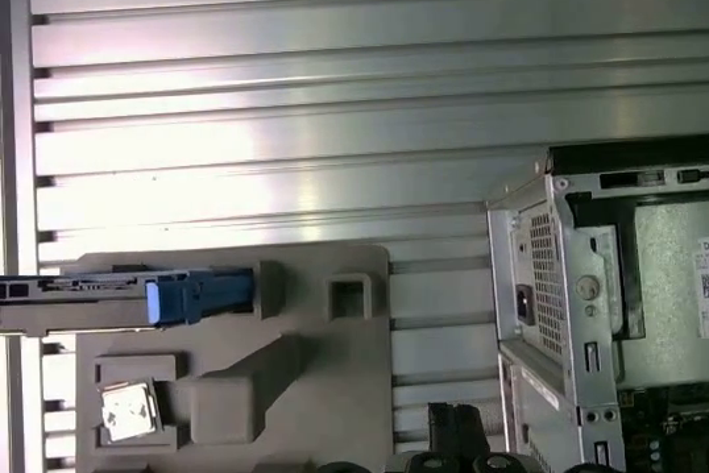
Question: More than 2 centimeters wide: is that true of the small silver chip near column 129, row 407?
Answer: yep

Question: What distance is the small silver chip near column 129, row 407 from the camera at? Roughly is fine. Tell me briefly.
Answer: About 34 centimeters from the camera.

